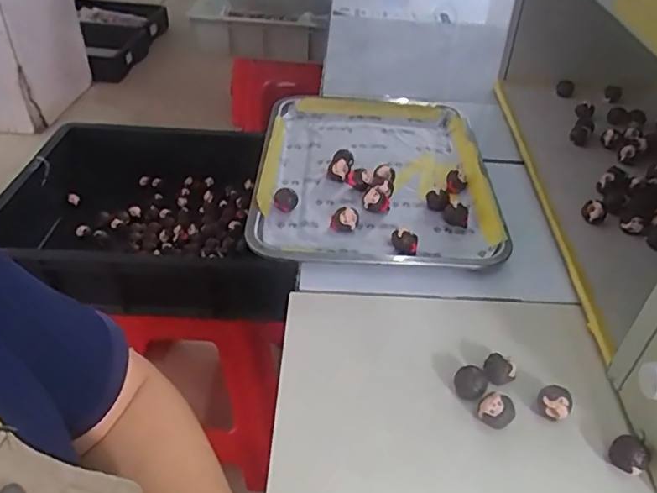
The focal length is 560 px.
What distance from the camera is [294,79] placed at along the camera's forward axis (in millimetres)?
1848

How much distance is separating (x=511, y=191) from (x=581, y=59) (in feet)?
0.902

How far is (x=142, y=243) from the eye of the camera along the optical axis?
3.277 feet

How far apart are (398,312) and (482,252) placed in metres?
0.116

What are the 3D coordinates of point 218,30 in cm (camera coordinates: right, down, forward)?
(-33.5, -65.8, 173.0)

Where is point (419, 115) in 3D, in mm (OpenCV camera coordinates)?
(131, -188, 801)

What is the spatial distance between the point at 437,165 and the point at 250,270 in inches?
11.42

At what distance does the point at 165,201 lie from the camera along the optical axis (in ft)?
3.612

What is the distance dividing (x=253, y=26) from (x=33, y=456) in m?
1.721

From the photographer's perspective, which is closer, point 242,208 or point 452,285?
point 452,285

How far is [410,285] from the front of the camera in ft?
1.715

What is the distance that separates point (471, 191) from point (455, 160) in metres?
0.072

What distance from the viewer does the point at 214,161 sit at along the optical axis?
116.4 centimetres

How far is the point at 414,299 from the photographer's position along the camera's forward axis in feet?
1.693

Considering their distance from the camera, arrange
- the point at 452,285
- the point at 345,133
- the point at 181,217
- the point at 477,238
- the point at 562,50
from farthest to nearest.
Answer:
1. the point at 181,217
2. the point at 562,50
3. the point at 345,133
4. the point at 477,238
5. the point at 452,285

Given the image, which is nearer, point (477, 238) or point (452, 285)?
point (452, 285)

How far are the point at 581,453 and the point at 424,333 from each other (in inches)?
5.93

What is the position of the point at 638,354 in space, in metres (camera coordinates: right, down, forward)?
(0.235, 0.082, 0.417)

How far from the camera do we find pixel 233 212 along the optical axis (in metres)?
1.072

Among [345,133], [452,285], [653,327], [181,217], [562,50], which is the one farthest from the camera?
[181,217]

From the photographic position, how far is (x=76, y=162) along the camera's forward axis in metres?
1.107

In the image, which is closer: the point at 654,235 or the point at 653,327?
the point at 653,327

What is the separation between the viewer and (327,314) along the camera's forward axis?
0.497 m
